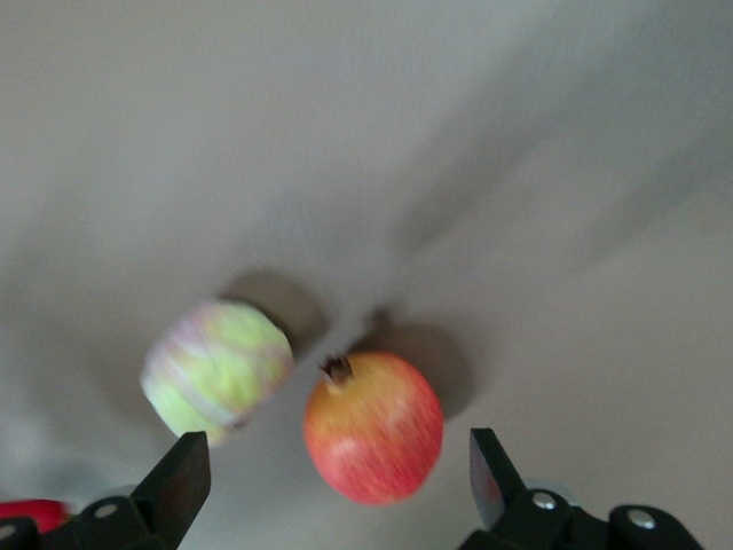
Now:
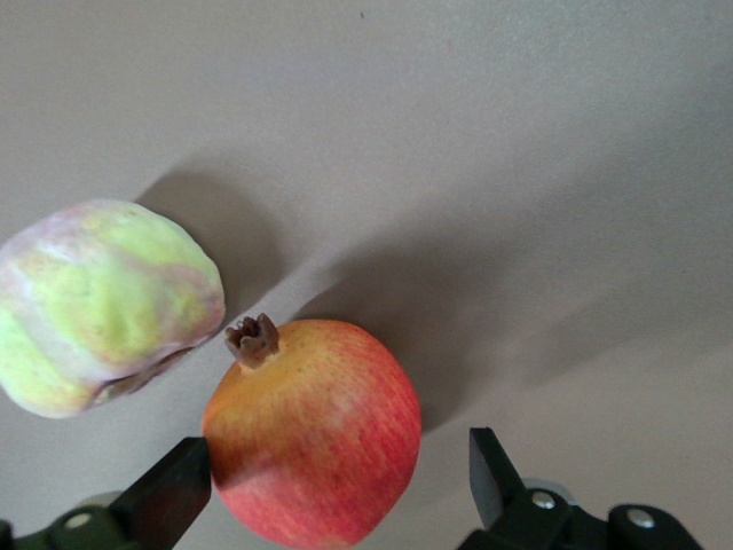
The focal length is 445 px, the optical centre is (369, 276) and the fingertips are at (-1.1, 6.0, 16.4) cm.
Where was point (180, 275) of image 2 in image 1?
[266, 350]
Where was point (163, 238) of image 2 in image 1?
[252, 329]
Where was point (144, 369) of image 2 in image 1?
[254, 412]
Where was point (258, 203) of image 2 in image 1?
[304, 286]
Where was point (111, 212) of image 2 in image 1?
[218, 317]
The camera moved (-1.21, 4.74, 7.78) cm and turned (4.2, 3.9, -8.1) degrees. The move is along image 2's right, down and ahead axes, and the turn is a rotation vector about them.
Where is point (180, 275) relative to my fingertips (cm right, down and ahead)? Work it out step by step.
Match in image 1: (266, 350)
Lens distortion: small
Corrected for the turn = (266, 350) rotated by (-4.2, -3.9, 8.1) degrees = (220, 368)
Shift in y = 368 - 275 = 93 px
Pixels from centre = 368 - 276 = 92 px
Depth = (focal length * move down - pixels from centre * move ahead) / shift = (445 * 4.74 - 92 * 7.78) / 93 = (2109.3 - 715.76) / 93 = 1393.54 / 93 = 15.0 cm
Right of the camera = (x - centre x) * depth / focal length = (180 - 369) * 15.0 / 445 = -6.4 cm
Down from the camera = (y - centre y) * depth / focal length = (275 - 276) * 15.0 / 445 = 0.0 cm
From the fingertips = (right, down, depth) - fingertips = (-6.4, 0.0, 15.0) - (-1.1, 6.0, 16.4) = (-5.3, -6.0, -1.4) cm
Between the fingers? no
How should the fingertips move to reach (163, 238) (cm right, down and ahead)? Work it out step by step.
Match in image 1: (252, 329)
Lens distortion: small
Corrected for the turn = (252, 329) rotated by (-4.2, -3.9, 8.1) degrees = (209, 344)
Shift in y = 344 - 238 = 106 px
Pixels from centre = 344 - 276 = 68 px
Depth = (focal length * move down - pixels from centre * move ahead) / shift = (445 * 4.74 - 68 * 7.78) / 106 = (2109.3 - 529.04) / 106 = 1580.26 / 106 = 14.9 cm
Right of the camera = (x - centre x) * depth / focal length = (163 - 369) * 14.9 / 445 = -6.9 cm
Down from the camera = (y - centre y) * depth / focal length = (238 - 276) * 14.9 / 445 = -1.3 cm
From the fingertips = (right, down, depth) - fingertips = (-6.9, -1.3, 14.9) - (-1.1, 6.0, 16.4) = (-5.8, -7.3, -1.5) cm
Between the fingers? no
